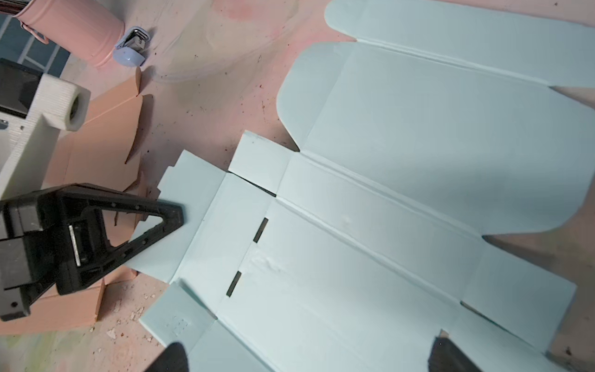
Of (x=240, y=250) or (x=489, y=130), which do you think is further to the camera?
(x=240, y=250)

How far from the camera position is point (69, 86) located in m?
0.214

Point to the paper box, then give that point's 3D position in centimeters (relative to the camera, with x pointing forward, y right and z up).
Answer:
(405, 184), at (21.7, 7.5, 0.1)

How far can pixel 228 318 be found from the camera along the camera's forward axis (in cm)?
24.3

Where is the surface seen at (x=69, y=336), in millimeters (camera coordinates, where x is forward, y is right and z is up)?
(362, -255, -157)

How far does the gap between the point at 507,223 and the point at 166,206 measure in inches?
9.36

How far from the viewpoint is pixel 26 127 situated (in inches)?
8.10

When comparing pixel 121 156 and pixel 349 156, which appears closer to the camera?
pixel 349 156

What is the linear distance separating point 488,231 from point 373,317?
0.087 m

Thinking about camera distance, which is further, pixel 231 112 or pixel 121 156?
pixel 121 156

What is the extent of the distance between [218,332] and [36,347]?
29.9 cm

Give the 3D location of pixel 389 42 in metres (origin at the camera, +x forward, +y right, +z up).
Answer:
(0.259, 0.078, 0.113)

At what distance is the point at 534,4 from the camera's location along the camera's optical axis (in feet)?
0.731

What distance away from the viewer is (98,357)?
32.9cm

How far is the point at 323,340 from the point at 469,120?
0.562 feet

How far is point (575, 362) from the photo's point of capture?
160mm

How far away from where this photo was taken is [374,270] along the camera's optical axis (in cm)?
20.9

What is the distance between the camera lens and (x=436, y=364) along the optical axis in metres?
0.088
